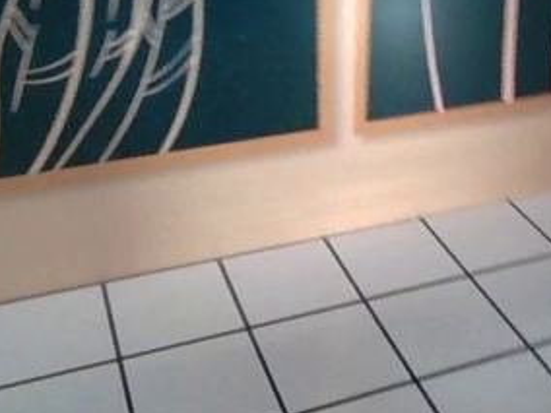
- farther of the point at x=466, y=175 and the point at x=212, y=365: the point at x=466, y=175
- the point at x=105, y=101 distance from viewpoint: 59.8 cm
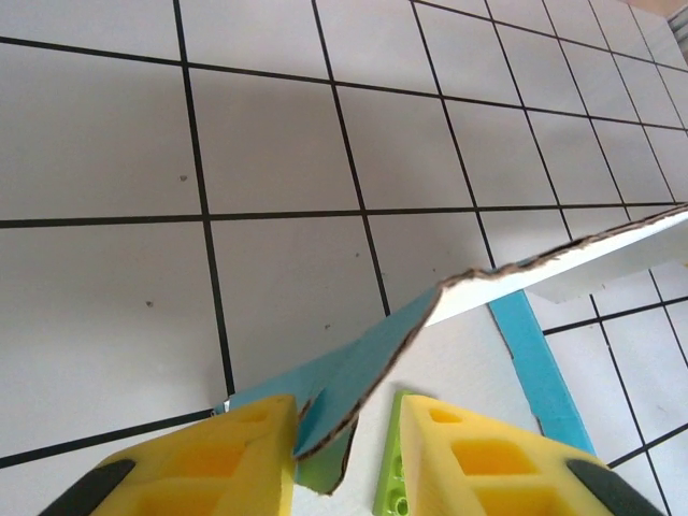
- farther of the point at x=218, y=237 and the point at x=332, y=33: the point at x=332, y=33
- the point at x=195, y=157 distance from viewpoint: 23.8 cm
